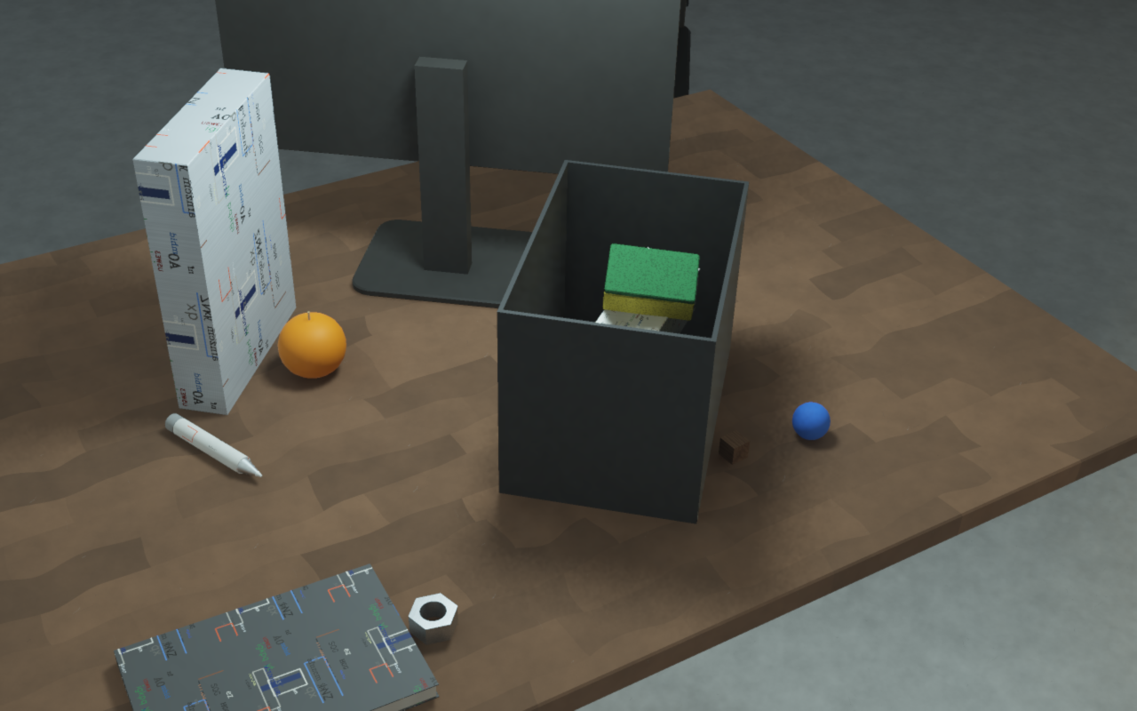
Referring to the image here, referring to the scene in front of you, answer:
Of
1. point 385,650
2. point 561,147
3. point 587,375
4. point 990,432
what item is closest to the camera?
point 385,650

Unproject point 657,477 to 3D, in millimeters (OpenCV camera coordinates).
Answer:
(86, 118, 1311)

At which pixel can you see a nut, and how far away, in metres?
(433,627), 1.191 metres

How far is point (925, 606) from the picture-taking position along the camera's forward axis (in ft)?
7.678

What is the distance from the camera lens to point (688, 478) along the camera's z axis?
4.277 ft

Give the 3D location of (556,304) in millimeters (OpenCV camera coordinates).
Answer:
(-13, -57, 1524)

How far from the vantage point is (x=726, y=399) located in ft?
4.912

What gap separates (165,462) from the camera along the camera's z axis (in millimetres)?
1391

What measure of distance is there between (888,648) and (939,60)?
246.0cm

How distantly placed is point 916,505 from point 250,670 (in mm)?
664

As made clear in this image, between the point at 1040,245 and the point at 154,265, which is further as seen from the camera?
the point at 1040,245

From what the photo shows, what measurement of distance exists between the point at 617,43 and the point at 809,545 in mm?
585

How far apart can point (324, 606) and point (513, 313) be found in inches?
12.29

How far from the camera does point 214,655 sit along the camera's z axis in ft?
3.824

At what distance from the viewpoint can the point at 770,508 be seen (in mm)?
1356

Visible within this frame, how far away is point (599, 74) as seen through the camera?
1.521m

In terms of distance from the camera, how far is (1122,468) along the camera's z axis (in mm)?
2647

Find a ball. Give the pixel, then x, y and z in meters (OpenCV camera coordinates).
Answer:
(811, 420), at (0.253, 0.068, 1.418)

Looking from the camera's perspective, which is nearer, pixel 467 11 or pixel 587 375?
pixel 587 375
